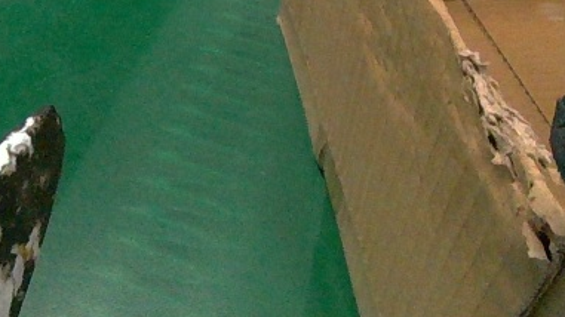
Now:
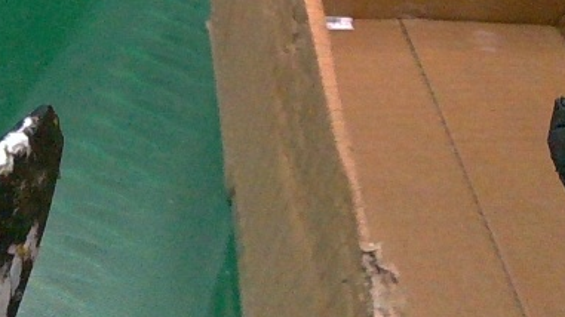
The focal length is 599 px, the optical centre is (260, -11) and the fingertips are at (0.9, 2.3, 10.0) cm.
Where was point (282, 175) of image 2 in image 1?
[374, 76]
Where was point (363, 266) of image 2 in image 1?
[464, 71]
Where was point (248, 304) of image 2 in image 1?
[352, 244]
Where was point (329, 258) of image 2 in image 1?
[431, 98]
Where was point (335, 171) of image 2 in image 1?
[427, 14]
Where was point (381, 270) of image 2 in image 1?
[481, 72]
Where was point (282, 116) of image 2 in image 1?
[367, 26]
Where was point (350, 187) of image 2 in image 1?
[442, 19]
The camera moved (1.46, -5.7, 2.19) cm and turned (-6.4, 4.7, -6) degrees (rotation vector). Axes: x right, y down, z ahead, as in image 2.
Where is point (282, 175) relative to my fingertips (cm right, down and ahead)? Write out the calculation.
Same point in image 1: (374, 76)
Lens distortion: small
Without the rotation = (374, 76) rotated by (6.4, -4.7, 6) degrees = (317, 17)
Disparity in y = 17 - 175 = -158 px
Pixels from centre = 17 - (-11) = 28 px
Depth = (focal length * move down - pixels from centre * move ahead) / disparity = (599 * (-5.7) - 28 * 2.19) / (-158) = (-3414.3 - 61.32) / (-158) = -3475.62 / (-158) = 22.0 cm
Right of the camera = (x - centre x) * depth / focal length = (282 - 260) * 22.0 / 599 = 0.8 cm
Down from the camera = (y - centre y) * depth / focal length = (175 - (-11)) * 22.0 / 599 = 6.8 cm
From the fingertips = (right, down, depth) - fingertips = (0.8, 6.8, 22.0) - (0.9, 2.3, 10.0) = (-0.1, 4.5, 12.0) cm
Between the fingers? no
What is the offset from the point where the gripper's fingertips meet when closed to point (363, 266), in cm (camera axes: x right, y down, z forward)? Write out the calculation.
Same point in image 1: (464, 71)
Lens distortion: small
Without the rotation = (464, 71) rotated by (6.4, -4.7, 6) degrees = (403, 20)
Disparity in y = 20 - 266 = -246 px
Pixels from centre = 20 - (-11) = 31 px
Depth = (focal length * move down - pixels from centre * move ahead) / disparity = (599 * (-5.7) - 31 * 2.19) / (-246) = (-3414.3 - 67.89) / (-246) = -3482.19 / (-246) = 14.2 cm
Right of the camera = (x - centre x) * depth / focal length = (363 - 260) * 14.2 / 599 = 2.4 cm
Down from the camera = (y - centre y) * depth / focal length = (266 - (-11)) * 14.2 / 599 = 6.6 cm
From the fingertips = (right, down, depth) - fingertips = (2.4, 6.6, 14.2) - (0.9, 2.3, 10.0) = (1.5, 4.3, 4.2) cm
Between the fingers? no
